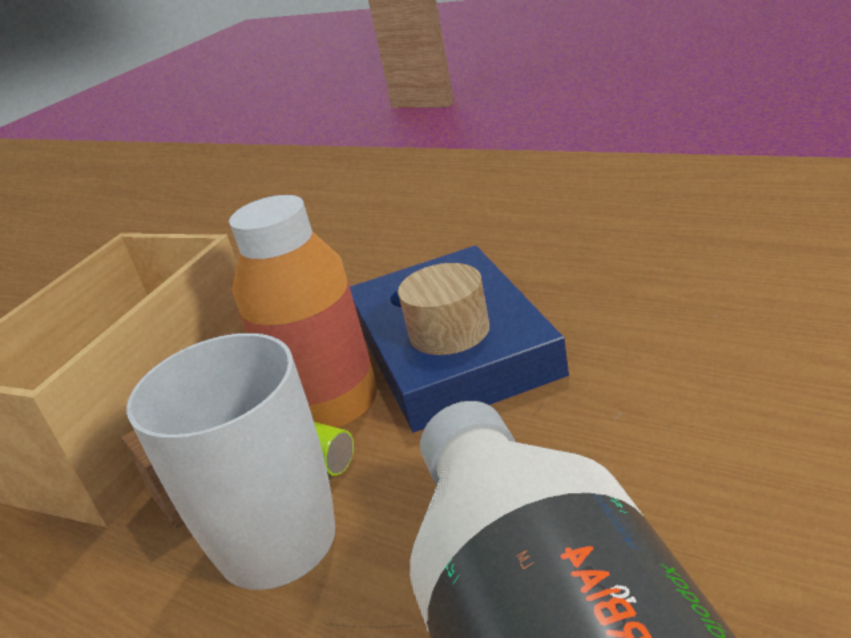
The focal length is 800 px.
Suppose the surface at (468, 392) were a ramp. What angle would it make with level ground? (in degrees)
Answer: 90°
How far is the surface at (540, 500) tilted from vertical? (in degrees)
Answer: 86°
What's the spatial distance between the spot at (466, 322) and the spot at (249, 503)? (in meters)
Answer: 0.12 m
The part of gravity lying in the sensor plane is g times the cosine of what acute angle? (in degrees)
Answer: 31°
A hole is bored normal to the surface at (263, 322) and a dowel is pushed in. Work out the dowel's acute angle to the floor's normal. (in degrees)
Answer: 89°
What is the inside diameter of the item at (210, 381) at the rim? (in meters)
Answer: 0.05 m
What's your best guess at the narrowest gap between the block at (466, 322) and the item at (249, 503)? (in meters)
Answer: 0.05 m
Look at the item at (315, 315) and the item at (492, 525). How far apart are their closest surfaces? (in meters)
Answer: 0.08 m
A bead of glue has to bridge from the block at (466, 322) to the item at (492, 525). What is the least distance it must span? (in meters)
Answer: 0.05 m
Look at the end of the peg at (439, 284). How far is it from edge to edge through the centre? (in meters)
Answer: 0.04 m
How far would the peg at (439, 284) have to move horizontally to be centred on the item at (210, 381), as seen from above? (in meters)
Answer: 0.12 m
